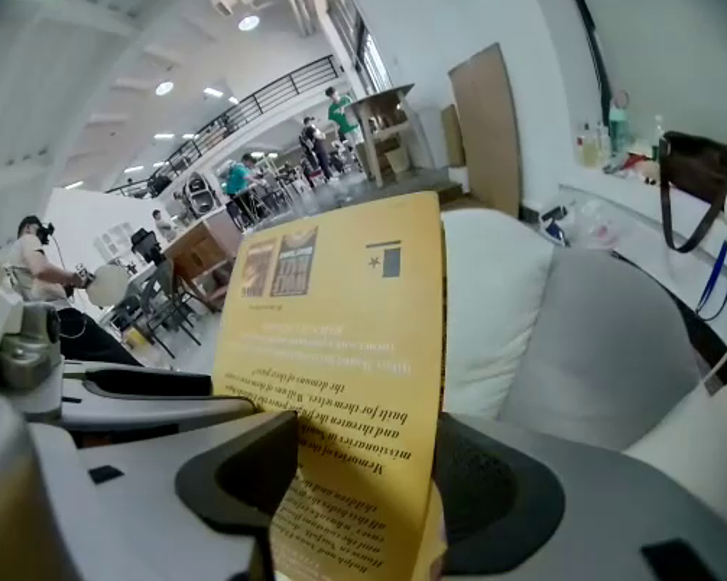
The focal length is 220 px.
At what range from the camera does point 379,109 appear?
184.3 centimetres

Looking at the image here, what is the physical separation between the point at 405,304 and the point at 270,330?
7.3 cm

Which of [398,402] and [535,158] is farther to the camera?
[535,158]

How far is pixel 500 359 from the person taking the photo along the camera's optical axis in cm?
29.5

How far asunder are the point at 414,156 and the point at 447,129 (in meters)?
0.768

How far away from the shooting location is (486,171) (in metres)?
1.261

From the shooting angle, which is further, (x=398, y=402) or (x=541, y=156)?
(x=541, y=156)

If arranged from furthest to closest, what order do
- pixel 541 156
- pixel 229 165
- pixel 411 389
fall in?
pixel 229 165
pixel 541 156
pixel 411 389

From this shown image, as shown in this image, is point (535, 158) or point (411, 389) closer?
point (411, 389)

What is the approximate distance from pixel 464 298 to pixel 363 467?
295mm

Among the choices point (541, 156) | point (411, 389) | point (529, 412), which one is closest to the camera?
point (411, 389)

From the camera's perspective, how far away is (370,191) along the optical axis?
1.961 m

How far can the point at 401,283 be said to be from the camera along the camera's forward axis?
9.8cm

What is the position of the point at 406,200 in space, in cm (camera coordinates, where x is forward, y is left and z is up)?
(10.6, -2.2, 4.6)

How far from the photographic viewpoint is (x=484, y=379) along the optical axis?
311mm

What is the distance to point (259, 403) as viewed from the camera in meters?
0.105

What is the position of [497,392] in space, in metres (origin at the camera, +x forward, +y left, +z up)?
(0.303, -0.220, -0.163)

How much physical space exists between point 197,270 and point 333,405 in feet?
7.057

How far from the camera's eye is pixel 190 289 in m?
1.754

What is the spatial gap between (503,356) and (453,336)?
3.35 inches

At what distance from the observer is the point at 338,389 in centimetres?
9.4

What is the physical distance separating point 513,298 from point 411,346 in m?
0.280

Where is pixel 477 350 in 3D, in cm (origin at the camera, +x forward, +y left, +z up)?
(31.0, -17.8, -9.1)
